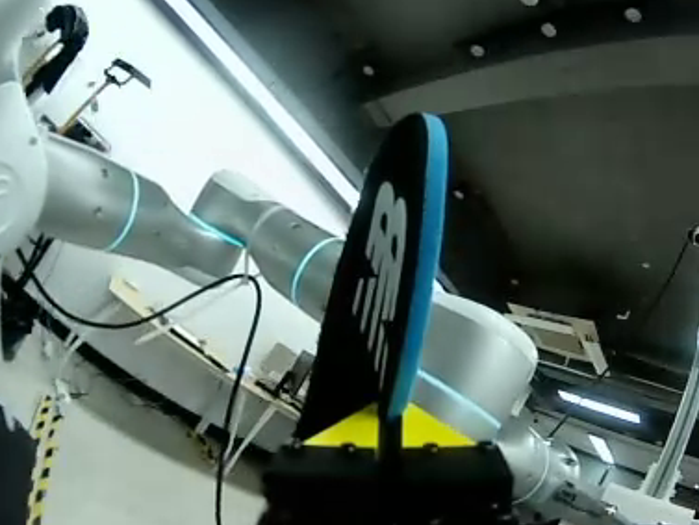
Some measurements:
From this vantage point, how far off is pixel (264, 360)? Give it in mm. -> 3271 millimeters
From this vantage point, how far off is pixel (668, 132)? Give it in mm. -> 1713 millimeters
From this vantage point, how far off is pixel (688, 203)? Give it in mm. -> 1932 millimeters
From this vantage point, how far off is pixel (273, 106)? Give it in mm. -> 2748 millimeters
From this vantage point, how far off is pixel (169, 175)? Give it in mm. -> 2692 millimeters
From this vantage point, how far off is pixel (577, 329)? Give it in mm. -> 3129 millimeters
